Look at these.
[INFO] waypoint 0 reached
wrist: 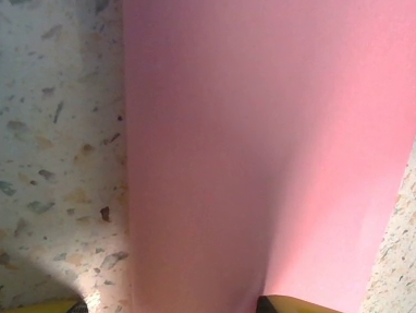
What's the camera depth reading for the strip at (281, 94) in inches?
About 3.5 inches.
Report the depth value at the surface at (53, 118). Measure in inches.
About 2.6 inches.
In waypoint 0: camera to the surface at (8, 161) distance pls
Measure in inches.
About 2.6 inches.
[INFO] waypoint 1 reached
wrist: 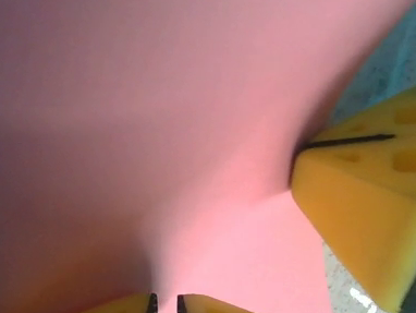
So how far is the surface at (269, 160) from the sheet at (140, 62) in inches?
About 1.9 inches.
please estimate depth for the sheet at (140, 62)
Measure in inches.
About 2.7 inches.
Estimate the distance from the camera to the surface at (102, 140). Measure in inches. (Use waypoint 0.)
About 2.9 inches.
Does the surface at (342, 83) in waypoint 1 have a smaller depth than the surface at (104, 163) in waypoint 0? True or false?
False.
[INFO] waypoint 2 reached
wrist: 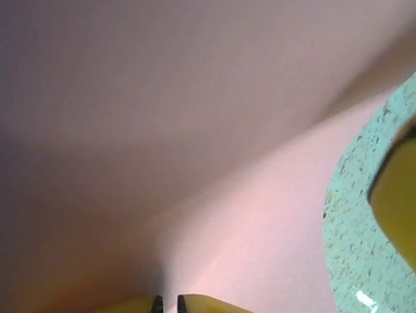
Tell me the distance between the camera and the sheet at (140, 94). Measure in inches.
About 2.7 inches.
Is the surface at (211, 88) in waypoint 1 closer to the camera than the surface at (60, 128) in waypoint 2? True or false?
False.
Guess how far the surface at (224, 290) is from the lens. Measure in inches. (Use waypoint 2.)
About 4.3 inches.
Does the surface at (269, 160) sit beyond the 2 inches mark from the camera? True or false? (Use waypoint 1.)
True.
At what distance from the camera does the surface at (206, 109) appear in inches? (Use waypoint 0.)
About 3.1 inches.
